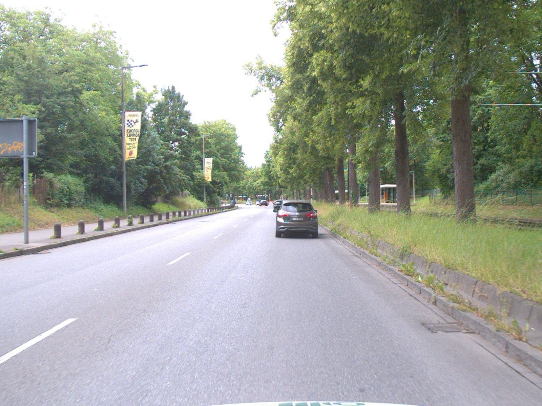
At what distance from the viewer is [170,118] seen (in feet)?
212

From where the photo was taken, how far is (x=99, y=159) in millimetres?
40449

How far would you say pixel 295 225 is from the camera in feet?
70.8

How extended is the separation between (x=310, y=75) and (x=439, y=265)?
7.59 m

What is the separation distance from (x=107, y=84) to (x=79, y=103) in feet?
19.3

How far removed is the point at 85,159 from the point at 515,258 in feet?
121

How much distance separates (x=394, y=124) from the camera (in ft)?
74.4

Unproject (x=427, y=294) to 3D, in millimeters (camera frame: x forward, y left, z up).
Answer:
(8793, -2544, -1420)

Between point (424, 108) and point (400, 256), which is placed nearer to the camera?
point (400, 256)

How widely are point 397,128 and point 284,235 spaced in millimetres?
6492

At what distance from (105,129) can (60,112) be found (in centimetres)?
555

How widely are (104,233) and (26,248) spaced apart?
679cm

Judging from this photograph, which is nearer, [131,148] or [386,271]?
[386,271]

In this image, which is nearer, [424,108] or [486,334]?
[486,334]

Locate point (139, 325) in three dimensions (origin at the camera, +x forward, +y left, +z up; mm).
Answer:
(6666, 1586, -1408)

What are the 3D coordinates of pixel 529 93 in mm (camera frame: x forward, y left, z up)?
(37491, -18052, 7283)

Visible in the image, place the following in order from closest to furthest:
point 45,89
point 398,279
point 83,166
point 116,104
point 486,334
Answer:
point 486,334, point 398,279, point 45,89, point 83,166, point 116,104

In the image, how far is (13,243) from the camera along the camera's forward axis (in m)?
17.8

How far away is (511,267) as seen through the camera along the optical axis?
729 cm

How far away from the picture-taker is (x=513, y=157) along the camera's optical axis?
4679 centimetres

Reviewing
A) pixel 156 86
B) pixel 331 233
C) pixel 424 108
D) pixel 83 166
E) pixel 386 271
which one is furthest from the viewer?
pixel 156 86

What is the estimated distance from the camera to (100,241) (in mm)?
21005

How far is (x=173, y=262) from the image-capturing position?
1324cm
